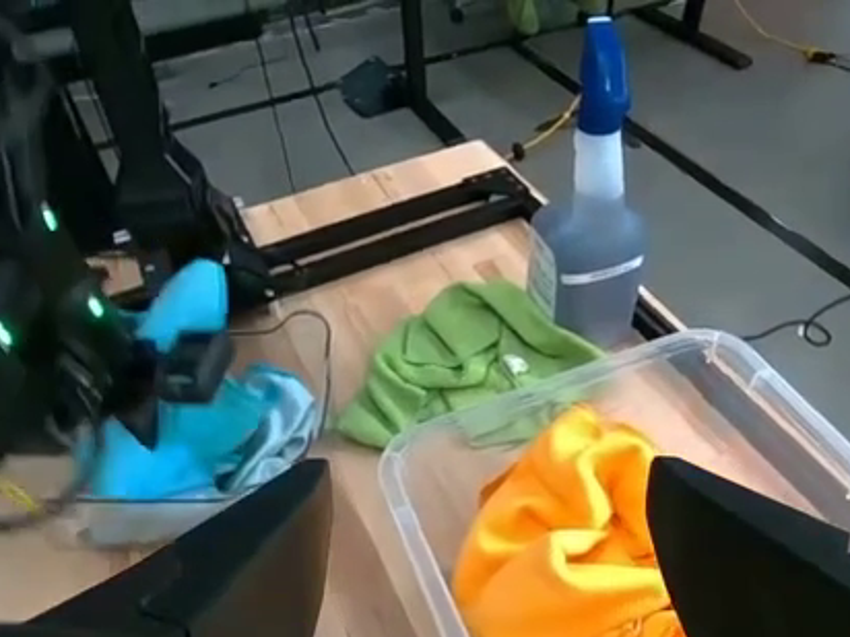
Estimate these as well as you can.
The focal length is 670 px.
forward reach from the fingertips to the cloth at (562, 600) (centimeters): 19.4
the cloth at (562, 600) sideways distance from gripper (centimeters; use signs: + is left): -5.6
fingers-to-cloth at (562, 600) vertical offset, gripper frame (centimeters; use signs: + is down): 18.5
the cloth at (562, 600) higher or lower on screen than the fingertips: lower
